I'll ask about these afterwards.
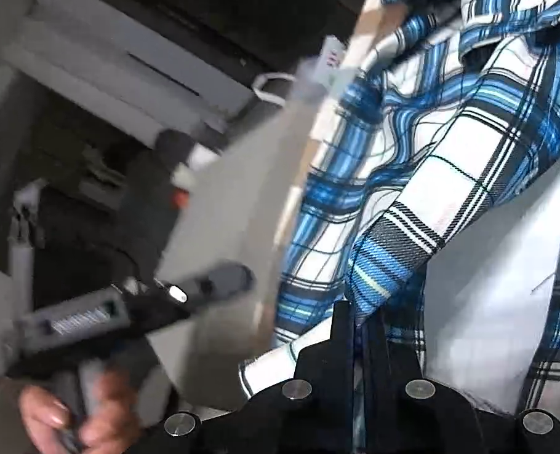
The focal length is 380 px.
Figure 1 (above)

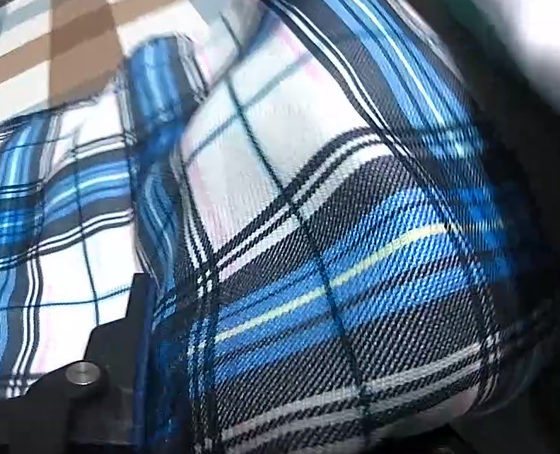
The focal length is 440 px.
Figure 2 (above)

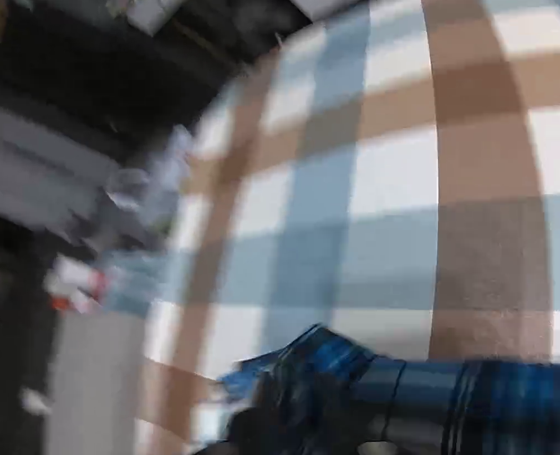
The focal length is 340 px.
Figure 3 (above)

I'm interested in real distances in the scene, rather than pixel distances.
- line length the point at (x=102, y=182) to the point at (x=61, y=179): 0.33 m
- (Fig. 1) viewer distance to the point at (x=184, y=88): 2.69 m
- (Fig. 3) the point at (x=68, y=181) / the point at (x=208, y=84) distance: 1.41 m
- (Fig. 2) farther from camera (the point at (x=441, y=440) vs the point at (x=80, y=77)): the point at (x=80, y=77)
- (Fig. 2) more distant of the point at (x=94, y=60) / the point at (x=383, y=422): the point at (x=94, y=60)
